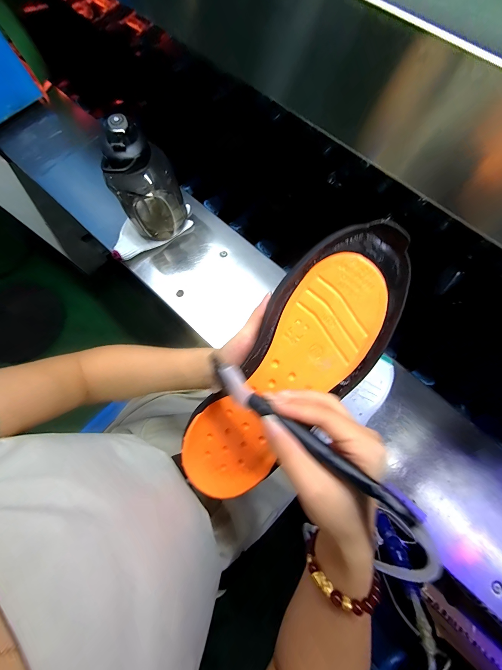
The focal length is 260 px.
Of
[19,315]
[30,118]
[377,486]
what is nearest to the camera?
[377,486]

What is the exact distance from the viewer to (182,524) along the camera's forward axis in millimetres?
237

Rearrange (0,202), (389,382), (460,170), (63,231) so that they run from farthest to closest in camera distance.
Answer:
(63,231)
(0,202)
(460,170)
(389,382)

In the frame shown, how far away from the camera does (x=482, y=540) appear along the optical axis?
43.3cm

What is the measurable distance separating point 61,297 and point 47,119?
92.9 centimetres

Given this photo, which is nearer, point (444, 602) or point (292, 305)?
point (292, 305)

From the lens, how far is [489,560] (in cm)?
42.6

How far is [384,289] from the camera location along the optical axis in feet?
0.78

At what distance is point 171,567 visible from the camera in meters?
0.19

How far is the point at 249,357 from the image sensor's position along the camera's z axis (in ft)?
0.86

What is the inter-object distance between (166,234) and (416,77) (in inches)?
21.82

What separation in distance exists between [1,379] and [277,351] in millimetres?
258

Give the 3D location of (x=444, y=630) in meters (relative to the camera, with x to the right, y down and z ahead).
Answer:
(0.352, 0.537, 0.467)

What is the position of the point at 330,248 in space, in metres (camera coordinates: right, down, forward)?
(0.073, -0.079, 0.235)

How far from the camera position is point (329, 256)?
0.24m

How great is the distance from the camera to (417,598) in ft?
1.04

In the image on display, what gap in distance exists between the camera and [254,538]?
0.39m

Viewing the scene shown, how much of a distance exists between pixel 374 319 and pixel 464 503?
442 mm

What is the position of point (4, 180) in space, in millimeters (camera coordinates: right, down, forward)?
(-741, -464, 770)

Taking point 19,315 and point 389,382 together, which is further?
point 19,315

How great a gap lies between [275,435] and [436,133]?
675 mm

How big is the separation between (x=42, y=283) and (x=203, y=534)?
161.1cm

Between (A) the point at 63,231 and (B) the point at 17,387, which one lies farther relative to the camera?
(A) the point at 63,231
